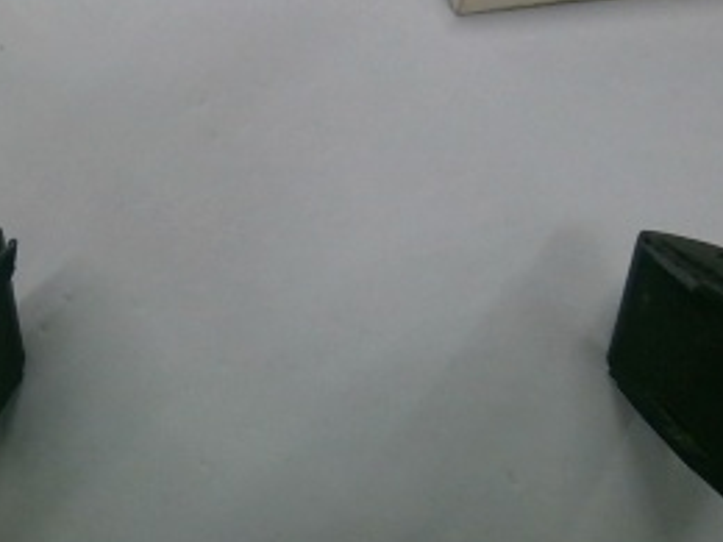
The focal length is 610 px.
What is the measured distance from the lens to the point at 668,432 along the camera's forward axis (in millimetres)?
84

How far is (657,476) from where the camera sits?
3.87 inches

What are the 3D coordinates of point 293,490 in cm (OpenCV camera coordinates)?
(-1.0, 3.3, 8.9)

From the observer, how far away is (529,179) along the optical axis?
11.5 centimetres

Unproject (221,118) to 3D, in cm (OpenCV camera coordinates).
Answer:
(-2.7, -2.9, 11.1)

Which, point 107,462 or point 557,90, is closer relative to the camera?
point 107,462

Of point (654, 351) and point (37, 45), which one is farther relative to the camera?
point (37, 45)

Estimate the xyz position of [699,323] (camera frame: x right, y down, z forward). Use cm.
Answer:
(3.9, 0.6, 7.7)

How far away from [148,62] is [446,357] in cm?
7.9

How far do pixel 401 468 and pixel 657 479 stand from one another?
0.039 meters

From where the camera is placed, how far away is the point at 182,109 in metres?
0.111

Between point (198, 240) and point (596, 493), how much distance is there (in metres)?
0.074

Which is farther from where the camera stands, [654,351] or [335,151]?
[335,151]

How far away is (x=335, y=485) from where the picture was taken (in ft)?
0.297

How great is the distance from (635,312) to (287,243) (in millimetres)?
53

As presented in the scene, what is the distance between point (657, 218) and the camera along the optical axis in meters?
0.116

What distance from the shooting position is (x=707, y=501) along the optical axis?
0.320 ft

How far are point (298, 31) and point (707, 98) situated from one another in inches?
3.21

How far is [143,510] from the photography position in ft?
0.279

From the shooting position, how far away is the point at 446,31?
0.126 m

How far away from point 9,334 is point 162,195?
0.122ft
